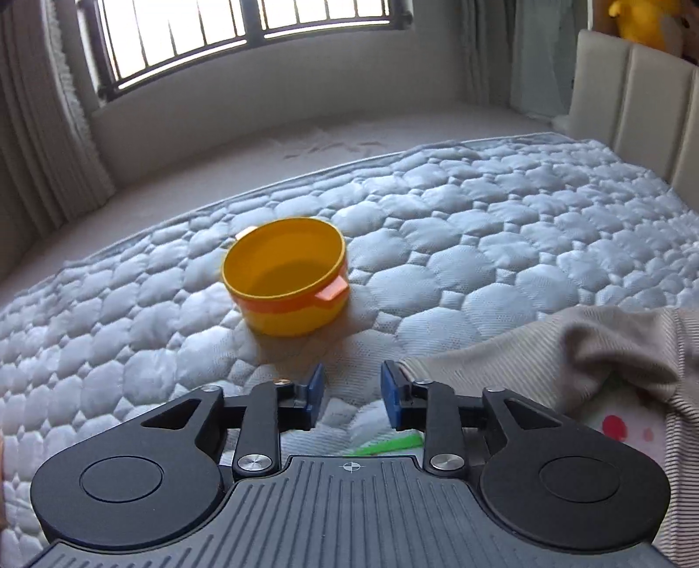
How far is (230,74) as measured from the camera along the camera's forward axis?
3.256 feet

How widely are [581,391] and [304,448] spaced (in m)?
0.222

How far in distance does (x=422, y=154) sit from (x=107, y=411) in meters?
0.614

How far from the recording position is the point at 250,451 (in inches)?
2.60

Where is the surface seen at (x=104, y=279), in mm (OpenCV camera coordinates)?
(-405, -16, 428)

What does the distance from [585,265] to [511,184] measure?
20.6 cm

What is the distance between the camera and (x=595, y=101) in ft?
1.868

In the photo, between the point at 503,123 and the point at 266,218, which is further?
the point at 503,123

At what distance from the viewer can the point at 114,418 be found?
0.255 metres

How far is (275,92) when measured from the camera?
1.095 metres

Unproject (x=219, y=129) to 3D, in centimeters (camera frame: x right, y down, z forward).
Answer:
(-51.7, -63.1, 111.5)

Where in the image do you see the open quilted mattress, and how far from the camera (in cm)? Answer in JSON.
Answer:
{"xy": [503, 245], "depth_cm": 37.0}

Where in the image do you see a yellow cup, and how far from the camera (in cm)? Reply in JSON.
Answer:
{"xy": [286, 278], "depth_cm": 37.2}

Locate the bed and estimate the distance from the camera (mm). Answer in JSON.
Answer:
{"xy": [481, 262], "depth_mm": 354}

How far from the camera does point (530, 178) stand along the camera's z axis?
0.484 metres

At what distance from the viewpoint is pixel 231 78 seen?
3.295 ft

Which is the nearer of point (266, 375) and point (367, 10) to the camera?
point (266, 375)

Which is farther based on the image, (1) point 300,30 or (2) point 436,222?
(1) point 300,30

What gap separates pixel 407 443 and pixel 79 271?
62.8cm

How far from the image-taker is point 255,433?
7.3 cm
